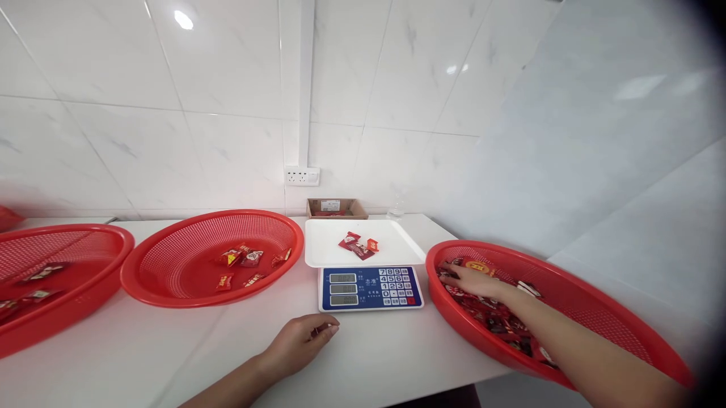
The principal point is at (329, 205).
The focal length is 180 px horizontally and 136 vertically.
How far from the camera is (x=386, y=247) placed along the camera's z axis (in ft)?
1.519

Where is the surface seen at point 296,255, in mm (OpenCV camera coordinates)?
(-72, 148, 396)

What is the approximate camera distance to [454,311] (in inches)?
12.14

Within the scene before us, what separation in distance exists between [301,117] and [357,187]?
0.359 meters

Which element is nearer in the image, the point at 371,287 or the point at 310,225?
the point at 371,287

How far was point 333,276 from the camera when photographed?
1.331 ft

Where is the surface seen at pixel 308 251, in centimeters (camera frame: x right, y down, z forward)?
(-4.8, 14.9, 42.9)

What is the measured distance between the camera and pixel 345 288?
39.4 centimetres

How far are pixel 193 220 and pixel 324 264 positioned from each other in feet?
1.155

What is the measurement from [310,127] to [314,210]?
0.390 metres

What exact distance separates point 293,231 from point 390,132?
517 millimetres

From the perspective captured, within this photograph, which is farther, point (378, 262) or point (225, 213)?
point (225, 213)

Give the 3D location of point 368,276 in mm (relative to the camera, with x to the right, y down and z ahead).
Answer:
(90, 217, 410)

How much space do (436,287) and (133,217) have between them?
39.99 inches

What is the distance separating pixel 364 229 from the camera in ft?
1.753

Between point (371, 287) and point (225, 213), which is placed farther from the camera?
point (225, 213)

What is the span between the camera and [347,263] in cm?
40.5

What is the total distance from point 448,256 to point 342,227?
1.006 ft

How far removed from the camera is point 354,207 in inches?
29.11

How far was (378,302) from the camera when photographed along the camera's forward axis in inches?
15.24

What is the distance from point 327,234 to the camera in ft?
1.624
